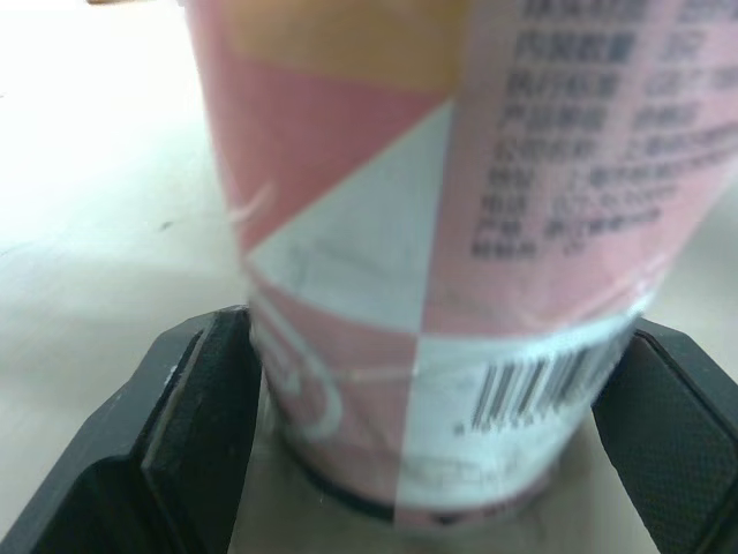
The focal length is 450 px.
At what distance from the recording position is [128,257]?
129mm

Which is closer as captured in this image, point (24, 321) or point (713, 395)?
point (713, 395)

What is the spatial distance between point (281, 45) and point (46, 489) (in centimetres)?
5.7

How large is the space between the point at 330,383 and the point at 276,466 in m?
0.031

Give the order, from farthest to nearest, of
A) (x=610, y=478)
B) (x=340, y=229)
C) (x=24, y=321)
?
1. (x=24, y=321)
2. (x=610, y=478)
3. (x=340, y=229)

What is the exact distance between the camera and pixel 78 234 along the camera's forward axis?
5.39 inches

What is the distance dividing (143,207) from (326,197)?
0.118 meters

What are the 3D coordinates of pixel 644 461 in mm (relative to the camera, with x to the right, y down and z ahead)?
(43, 29, 70)

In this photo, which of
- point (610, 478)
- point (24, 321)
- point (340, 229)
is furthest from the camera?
point (24, 321)

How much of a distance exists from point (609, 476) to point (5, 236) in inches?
6.79

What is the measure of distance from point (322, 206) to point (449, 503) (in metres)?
0.049

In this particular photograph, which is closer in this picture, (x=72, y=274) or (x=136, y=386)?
(x=136, y=386)

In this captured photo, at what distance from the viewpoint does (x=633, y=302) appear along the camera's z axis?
66 millimetres

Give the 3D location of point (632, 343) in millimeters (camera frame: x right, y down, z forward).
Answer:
(42, 11, 73)

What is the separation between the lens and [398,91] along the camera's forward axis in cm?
4.7

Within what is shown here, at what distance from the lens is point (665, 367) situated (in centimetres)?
6.6

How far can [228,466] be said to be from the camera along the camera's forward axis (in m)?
0.068

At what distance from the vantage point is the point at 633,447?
0.235 feet

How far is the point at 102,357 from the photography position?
0.101 meters

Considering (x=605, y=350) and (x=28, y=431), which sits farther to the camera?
(x=28, y=431)

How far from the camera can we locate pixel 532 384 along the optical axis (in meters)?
0.059

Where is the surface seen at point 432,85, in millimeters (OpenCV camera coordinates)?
(6, -20, 46)
